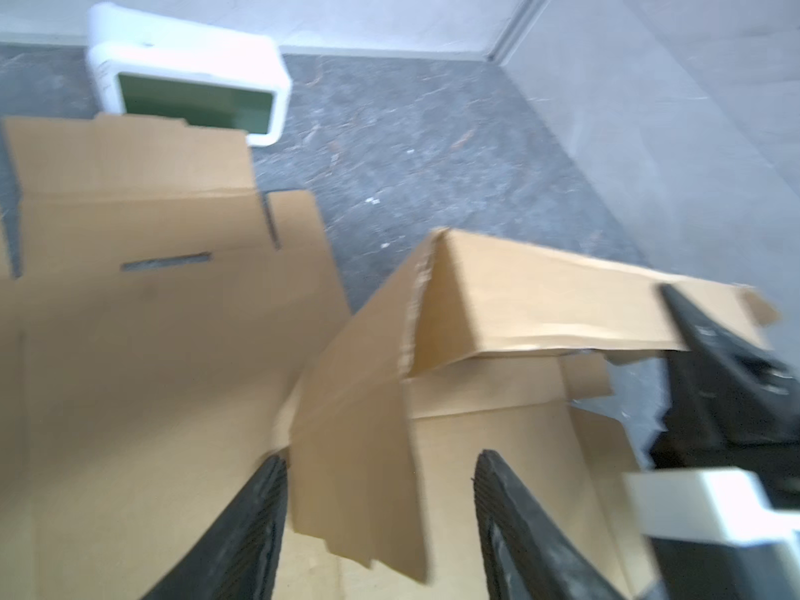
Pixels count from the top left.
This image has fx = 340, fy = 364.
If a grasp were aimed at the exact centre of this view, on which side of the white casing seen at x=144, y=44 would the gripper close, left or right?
right
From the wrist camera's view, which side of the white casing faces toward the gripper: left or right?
right
